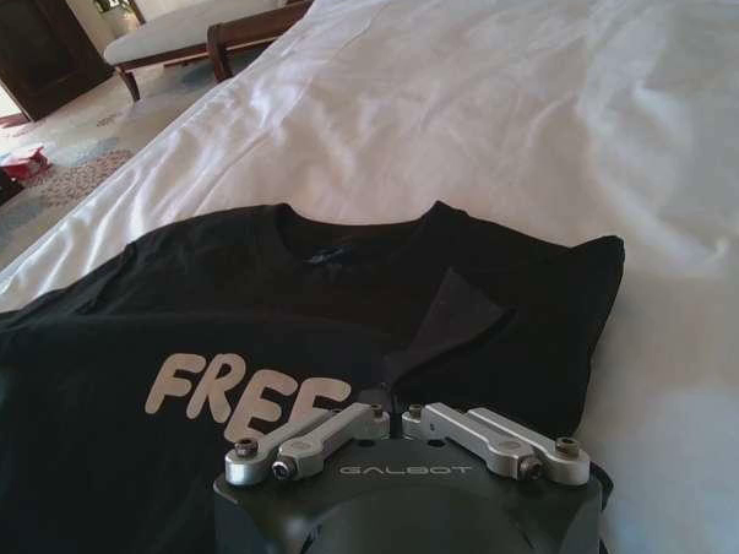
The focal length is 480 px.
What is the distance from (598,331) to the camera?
0.27m

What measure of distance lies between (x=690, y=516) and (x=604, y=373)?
8.3 cm

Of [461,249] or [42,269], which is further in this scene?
[42,269]

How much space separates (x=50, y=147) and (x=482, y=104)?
3.67 meters

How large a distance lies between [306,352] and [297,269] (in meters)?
0.11

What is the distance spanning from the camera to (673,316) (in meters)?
0.29

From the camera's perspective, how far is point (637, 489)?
0.732ft

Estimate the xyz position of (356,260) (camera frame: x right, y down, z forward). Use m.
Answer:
(-0.011, -0.014, 0.401)

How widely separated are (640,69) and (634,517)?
1.430 feet

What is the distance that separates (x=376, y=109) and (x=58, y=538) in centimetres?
53.1

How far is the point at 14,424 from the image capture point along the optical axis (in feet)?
1.06

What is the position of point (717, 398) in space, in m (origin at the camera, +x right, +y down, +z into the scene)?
(0.173, 0.061, 0.236)

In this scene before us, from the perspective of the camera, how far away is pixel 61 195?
2.56 meters

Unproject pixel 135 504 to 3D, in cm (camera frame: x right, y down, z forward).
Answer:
(-14.2, 13.8, 28.3)

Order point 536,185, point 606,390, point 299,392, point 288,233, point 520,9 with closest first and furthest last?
1. point 606,390
2. point 299,392
3. point 536,185
4. point 288,233
5. point 520,9

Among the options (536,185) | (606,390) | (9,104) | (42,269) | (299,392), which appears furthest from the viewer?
(9,104)

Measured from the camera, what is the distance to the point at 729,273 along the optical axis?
296mm

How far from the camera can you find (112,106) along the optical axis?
3676 mm

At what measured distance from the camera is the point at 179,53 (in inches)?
125.81

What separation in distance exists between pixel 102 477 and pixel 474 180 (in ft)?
1.21

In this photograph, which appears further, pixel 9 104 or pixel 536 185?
pixel 9 104

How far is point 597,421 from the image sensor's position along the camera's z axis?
25.4 cm

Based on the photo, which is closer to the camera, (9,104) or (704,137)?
(704,137)
